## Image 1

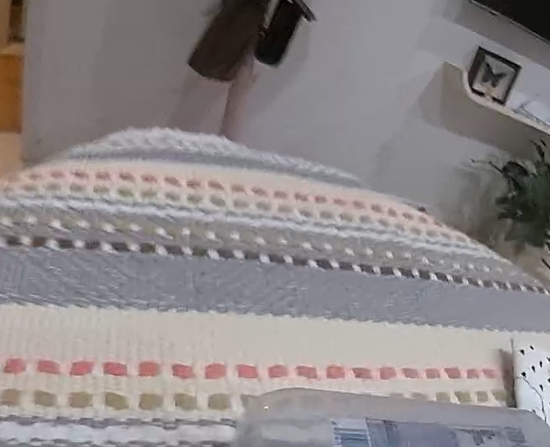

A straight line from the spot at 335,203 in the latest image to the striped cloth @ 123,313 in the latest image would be 16.0 cm long.
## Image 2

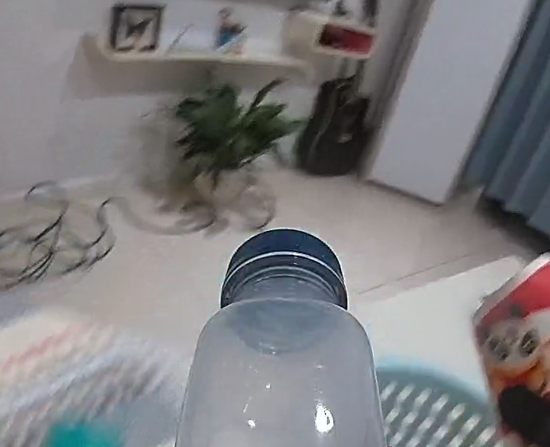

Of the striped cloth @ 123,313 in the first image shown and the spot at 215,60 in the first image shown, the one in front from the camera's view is the striped cloth @ 123,313 in the first image shown.
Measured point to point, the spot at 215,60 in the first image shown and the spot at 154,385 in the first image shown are 114.2 cm apart.
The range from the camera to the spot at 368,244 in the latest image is 202.9 cm.
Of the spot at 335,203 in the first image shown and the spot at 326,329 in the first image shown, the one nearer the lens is the spot at 326,329 in the first image shown.
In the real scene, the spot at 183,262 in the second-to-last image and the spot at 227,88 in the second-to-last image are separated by 142.2 cm, point to point.
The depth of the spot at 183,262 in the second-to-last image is 22.9 cm.
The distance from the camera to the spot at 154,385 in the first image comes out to 17.1 cm.
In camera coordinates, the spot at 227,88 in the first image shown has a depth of 156.7 cm.
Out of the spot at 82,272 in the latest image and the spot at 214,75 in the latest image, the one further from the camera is the spot at 214,75 in the latest image.
